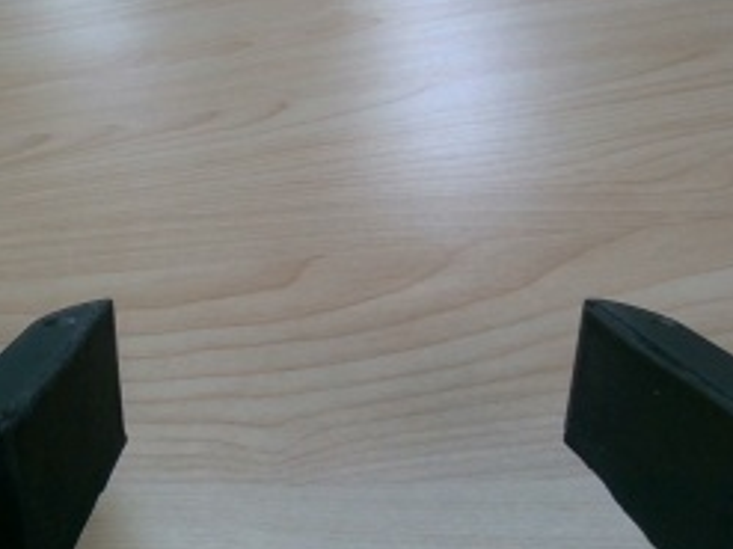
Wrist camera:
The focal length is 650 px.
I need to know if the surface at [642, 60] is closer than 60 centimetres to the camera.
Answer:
yes
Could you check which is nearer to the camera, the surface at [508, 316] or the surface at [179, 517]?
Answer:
the surface at [179, 517]
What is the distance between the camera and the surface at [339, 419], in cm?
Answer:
roughly 19.0 centimetres
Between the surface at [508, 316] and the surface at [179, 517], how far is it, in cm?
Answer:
roughly 11.6 centimetres
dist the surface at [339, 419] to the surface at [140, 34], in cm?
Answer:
roughly 27.0 centimetres
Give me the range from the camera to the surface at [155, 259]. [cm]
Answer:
roughly 24.0 centimetres
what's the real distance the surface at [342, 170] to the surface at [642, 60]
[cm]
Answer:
roughly 13.4 centimetres
